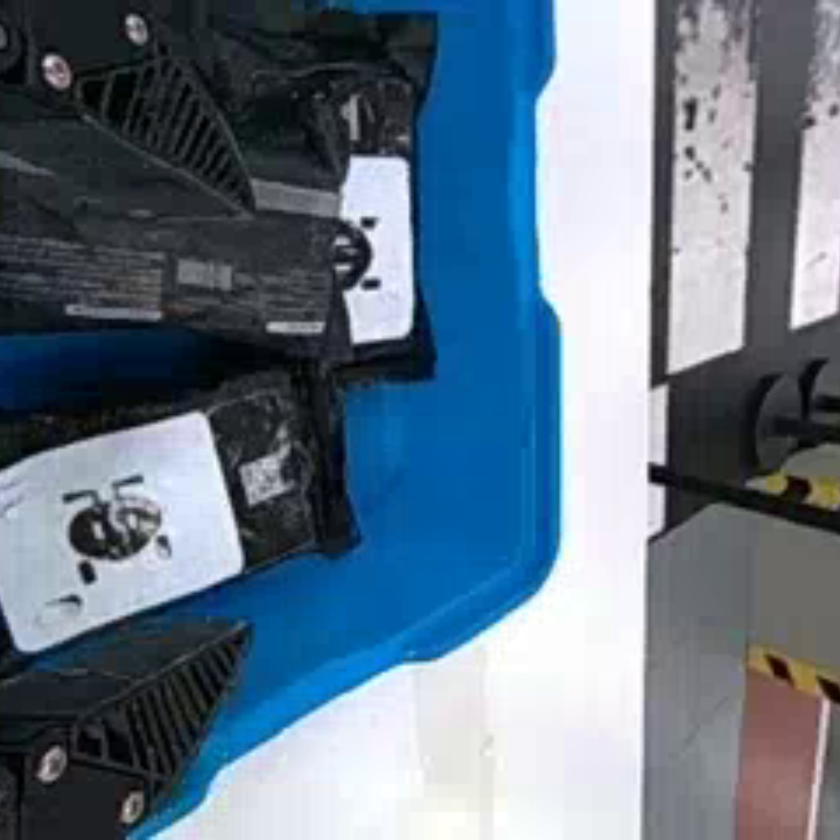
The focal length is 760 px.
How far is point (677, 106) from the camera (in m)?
1.775
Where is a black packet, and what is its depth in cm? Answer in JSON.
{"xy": [12, 586], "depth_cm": 20.8}
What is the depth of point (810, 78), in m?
2.254
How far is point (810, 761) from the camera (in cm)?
348.0
